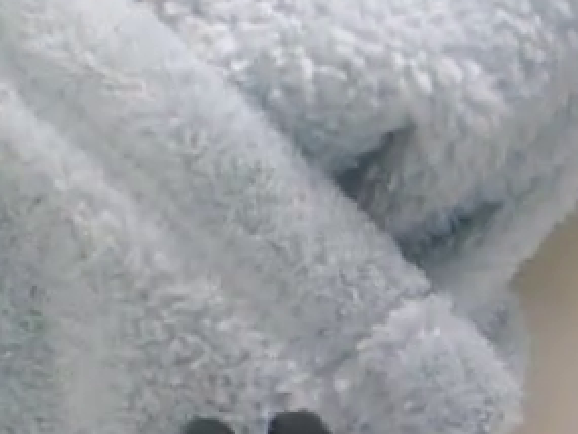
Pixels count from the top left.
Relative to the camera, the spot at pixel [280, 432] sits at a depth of 10.7cm.
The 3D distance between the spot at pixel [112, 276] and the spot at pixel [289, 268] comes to 2.7cm.
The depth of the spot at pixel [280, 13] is 14.6cm.
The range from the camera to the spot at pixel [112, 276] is 14.9cm.
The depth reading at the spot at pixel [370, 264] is 14.6cm.
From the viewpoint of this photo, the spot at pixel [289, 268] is 14.5cm away.
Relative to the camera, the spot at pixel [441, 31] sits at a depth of 14.1cm.
